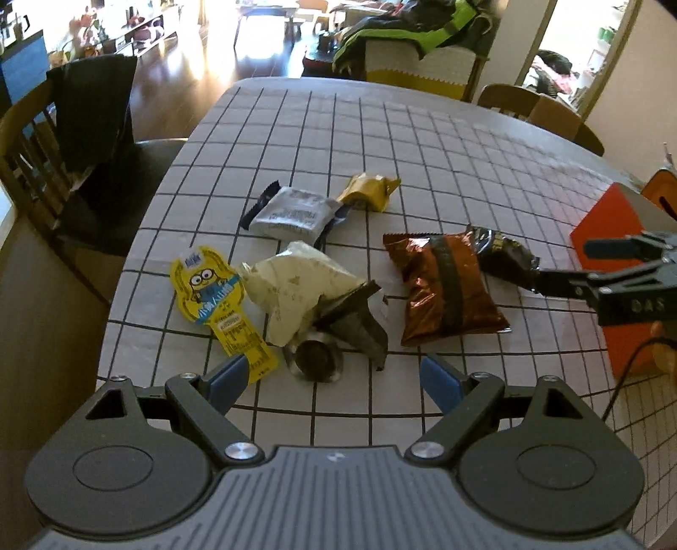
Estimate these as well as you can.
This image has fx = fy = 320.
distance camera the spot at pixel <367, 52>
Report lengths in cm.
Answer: About 148.2cm
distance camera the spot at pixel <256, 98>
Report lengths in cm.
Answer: About 41.1cm
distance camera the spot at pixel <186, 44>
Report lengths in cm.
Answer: About 265.1cm
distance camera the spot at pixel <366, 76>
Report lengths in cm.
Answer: About 164.6cm
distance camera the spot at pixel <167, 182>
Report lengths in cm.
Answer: About 29.7cm
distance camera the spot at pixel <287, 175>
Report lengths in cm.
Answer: About 32.1cm
